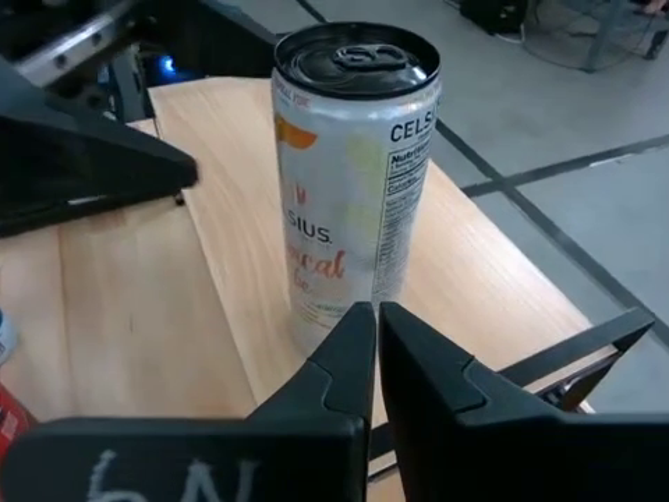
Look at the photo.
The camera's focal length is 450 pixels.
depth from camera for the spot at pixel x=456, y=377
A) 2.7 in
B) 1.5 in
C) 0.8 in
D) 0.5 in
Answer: A) 2.7 in
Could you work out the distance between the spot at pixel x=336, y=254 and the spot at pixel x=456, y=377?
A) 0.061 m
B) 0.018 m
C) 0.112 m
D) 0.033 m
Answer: C) 0.112 m
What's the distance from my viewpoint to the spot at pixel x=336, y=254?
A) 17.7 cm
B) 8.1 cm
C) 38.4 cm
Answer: A) 17.7 cm
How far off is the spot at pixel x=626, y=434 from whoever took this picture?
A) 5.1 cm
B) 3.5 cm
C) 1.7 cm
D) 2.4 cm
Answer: B) 3.5 cm
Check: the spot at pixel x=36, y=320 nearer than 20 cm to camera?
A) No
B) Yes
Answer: A) No
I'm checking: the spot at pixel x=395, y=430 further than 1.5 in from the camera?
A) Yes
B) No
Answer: A) Yes
